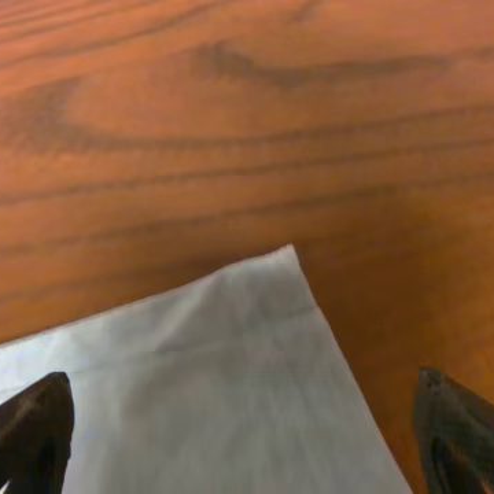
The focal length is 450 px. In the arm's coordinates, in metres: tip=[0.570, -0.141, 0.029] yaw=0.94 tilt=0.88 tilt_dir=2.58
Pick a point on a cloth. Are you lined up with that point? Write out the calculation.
Cloth: at (216, 371)
Going straight down, the gripper lands at: (246, 420)
Error right in the picture ≈ -0.009 m
Error up in the picture ≈ 0.013 m
Picture right, in the arm's axes = (cos(yaw), sin(yaw)) = (cos(0.94), sin(0.94)) = (0.590, 0.808)
Picture up, in the arm's axes = (-sin(yaw), cos(yaw)) = (-0.808, 0.590)
Move = error right × picture right + error up × picture up = -0.009 × (0.590, 0.808) + 0.013 × (-0.808, 0.590) = (-0.016, 0.000) m
Target = tip + move = (0.570, -0.141) + (-0.016, 0.000) = (0.554, -0.141) m
Distance to move = √((-0.016)² + 0.000²) = 0.016 m
Lined up (within 0.02 m)? 0.016 < 0.02, so yes
